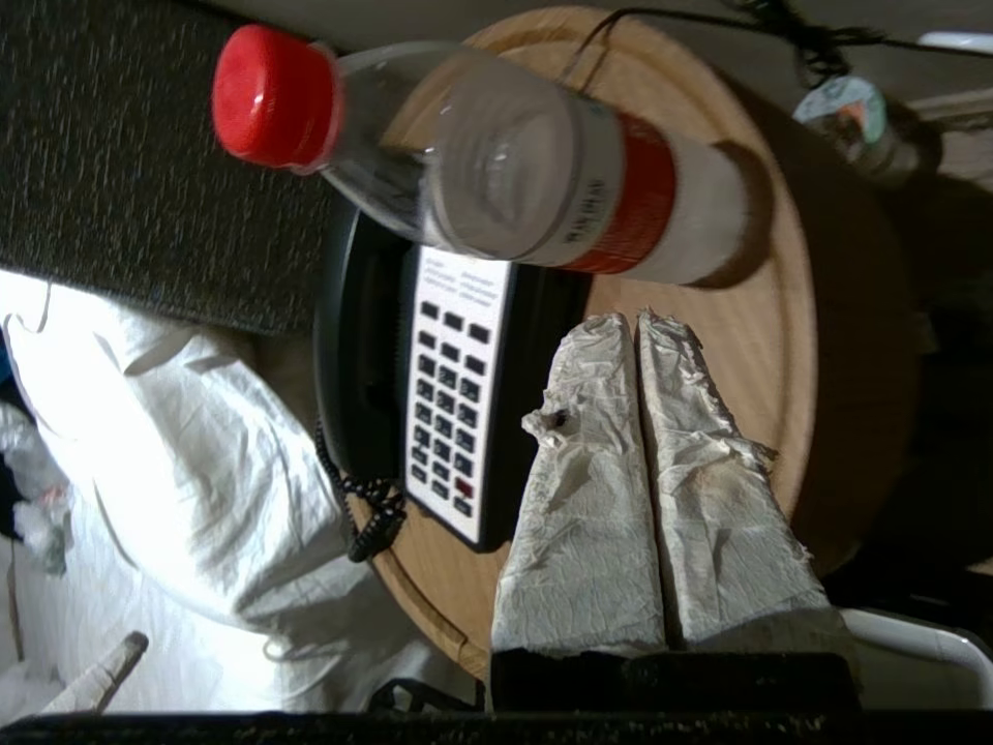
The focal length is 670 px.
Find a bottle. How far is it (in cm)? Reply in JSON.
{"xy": [509, 172], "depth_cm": 19.9}
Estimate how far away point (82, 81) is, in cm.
49.5
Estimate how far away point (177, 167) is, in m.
0.548
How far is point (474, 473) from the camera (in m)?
0.380
